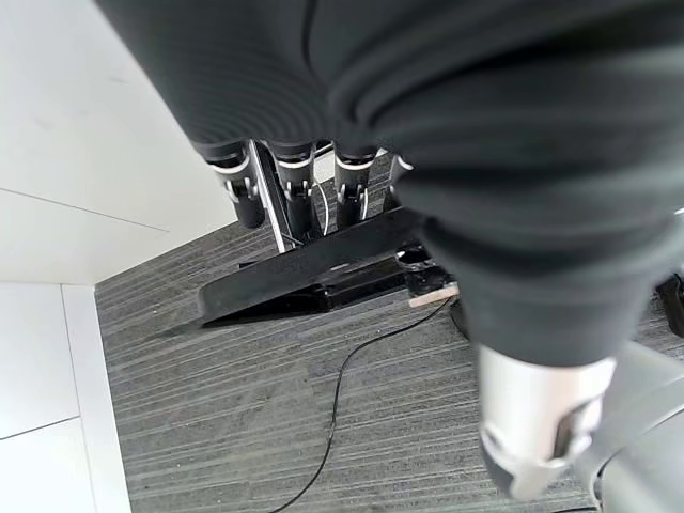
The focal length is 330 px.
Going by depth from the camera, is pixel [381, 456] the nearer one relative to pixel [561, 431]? no
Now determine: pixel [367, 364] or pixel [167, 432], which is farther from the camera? pixel [167, 432]
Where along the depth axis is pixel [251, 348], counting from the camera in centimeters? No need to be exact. 79
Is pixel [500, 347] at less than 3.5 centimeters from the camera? no
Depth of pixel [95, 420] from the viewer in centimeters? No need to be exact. 88
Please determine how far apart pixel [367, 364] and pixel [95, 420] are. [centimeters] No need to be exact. 76
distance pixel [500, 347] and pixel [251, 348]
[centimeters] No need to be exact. 79
